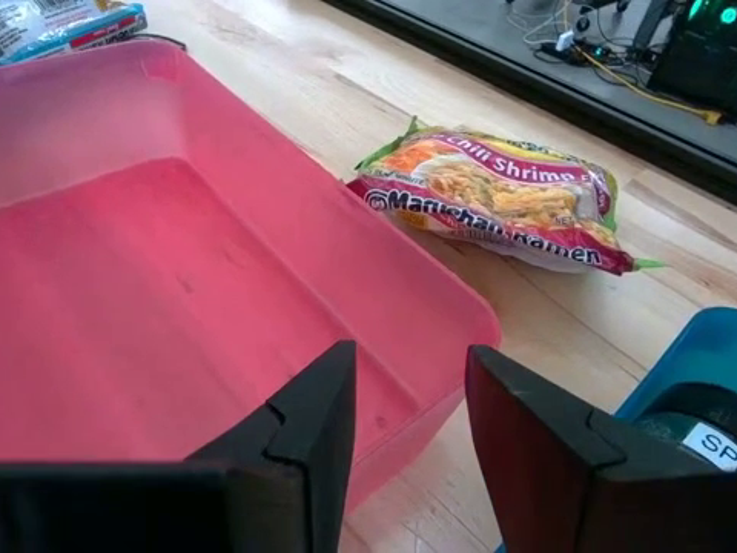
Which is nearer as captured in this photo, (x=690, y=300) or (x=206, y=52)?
(x=690, y=300)

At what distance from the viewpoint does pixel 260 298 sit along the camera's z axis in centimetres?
24.2

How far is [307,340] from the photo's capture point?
0.749ft

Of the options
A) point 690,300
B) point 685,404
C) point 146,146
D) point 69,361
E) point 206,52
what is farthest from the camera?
point 206,52

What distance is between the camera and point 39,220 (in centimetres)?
26.3

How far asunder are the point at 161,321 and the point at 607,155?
32.0 centimetres

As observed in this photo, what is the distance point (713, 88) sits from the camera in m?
2.38

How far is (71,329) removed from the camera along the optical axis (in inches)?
8.67

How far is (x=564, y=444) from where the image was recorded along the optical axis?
6.3 cm

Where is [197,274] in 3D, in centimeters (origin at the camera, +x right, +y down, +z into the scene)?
(-8.5, -0.1, 24.9)

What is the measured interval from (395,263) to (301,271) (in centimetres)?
7.4

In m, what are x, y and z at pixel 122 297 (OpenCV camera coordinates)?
(-0.117, 0.010, 0.235)

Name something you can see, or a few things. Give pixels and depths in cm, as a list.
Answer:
- blue holder [736,384]: 17.6 cm

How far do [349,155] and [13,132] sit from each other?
0.19 m

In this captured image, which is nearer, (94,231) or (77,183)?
(94,231)

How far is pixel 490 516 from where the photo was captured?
0.18 metres

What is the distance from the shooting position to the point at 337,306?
0.23 metres

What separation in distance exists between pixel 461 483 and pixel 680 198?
10.30 inches
